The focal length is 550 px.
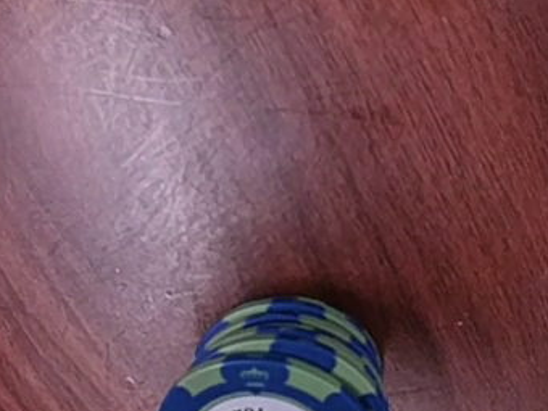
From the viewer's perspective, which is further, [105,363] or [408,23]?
[105,363]

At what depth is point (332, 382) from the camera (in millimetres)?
86

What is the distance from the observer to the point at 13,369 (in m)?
0.13

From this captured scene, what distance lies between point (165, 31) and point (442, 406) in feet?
0.34

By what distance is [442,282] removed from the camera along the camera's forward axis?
111mm

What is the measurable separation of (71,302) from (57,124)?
42 mm

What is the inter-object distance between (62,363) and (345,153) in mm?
88

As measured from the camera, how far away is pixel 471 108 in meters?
0.10

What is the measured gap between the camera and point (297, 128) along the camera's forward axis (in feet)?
0.35

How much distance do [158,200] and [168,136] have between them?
0.046 ft

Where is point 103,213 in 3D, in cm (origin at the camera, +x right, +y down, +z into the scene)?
(-3.8, 0.2, 11.8)

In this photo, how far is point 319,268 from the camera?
0.11m

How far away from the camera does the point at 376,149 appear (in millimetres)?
107

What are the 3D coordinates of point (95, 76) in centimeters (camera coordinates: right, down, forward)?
(-3.9, -2.7, 11.2)

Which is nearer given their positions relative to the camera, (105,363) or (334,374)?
(334,374)

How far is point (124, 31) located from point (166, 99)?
0.057 feet

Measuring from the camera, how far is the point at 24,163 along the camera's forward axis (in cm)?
11.8

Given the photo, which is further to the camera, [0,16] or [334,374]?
[0,16]

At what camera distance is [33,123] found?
4.57 inches

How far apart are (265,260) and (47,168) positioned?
0.176 ft

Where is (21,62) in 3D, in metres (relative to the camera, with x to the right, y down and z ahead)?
(-0.058, -0.032, 0.113)
